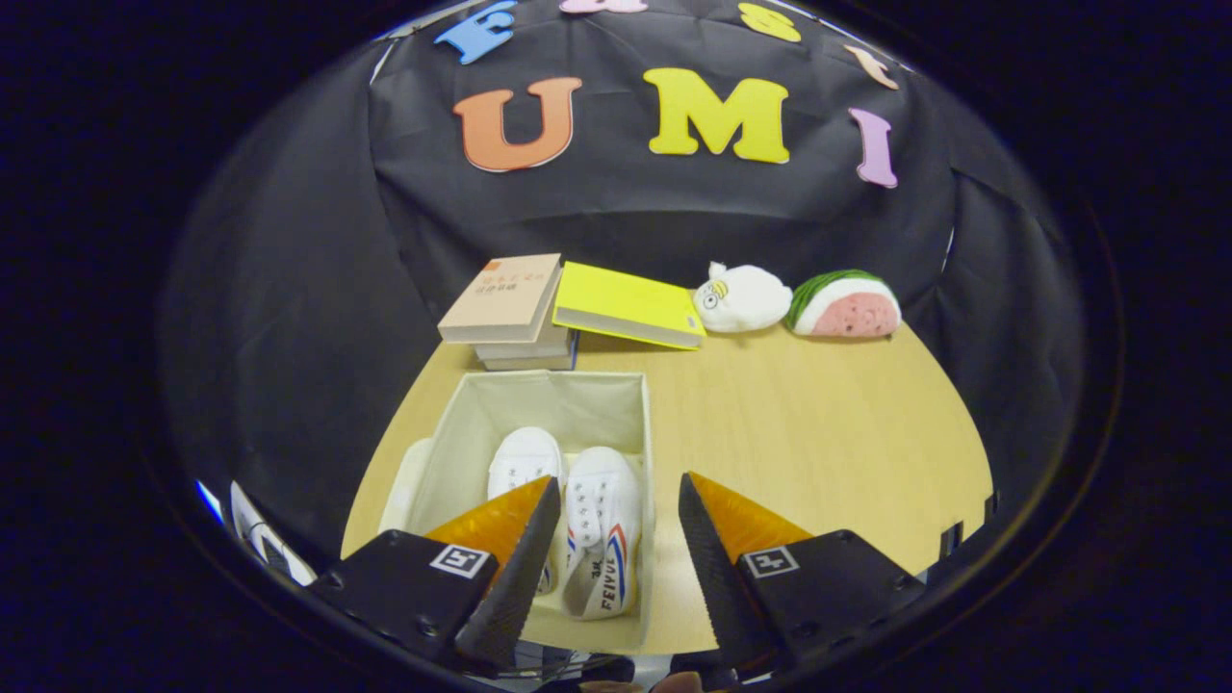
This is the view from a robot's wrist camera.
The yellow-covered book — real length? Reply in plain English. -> Roughly 257 mm.
